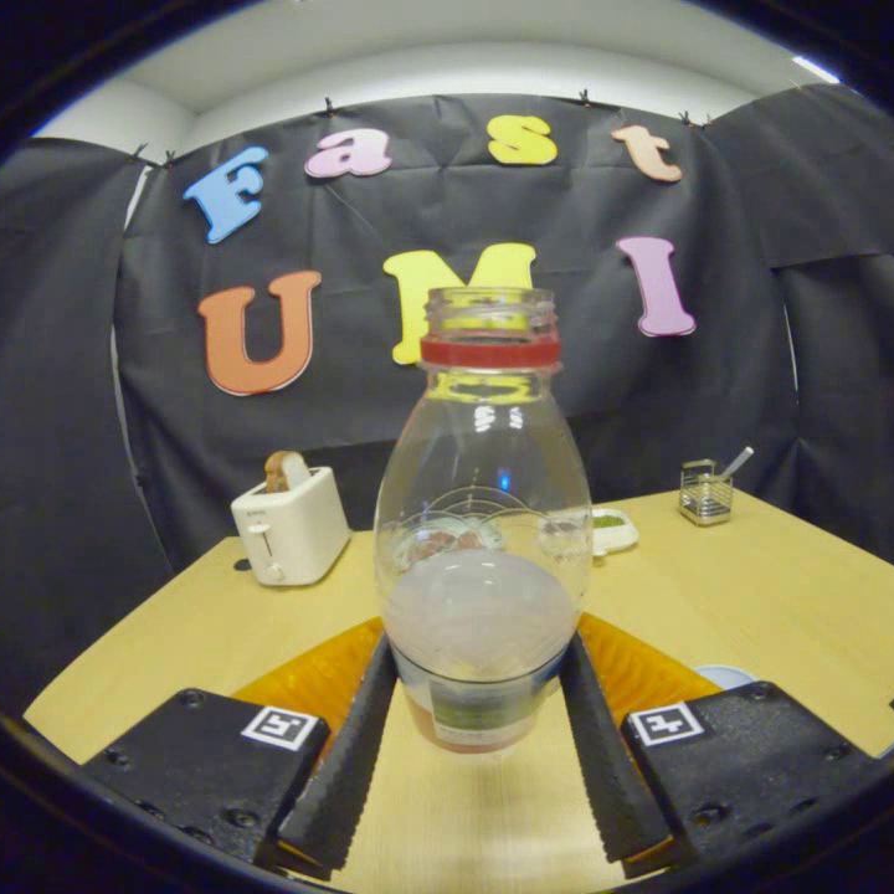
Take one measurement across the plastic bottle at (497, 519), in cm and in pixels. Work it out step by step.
Physical size ≈ 5.5 cm
Opposite edges: (375, 519), (591, 519)
Size in the image = 591 - 375 = 216 px
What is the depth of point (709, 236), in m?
0.897
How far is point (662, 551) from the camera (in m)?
0.584
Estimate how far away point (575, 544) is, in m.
0.098
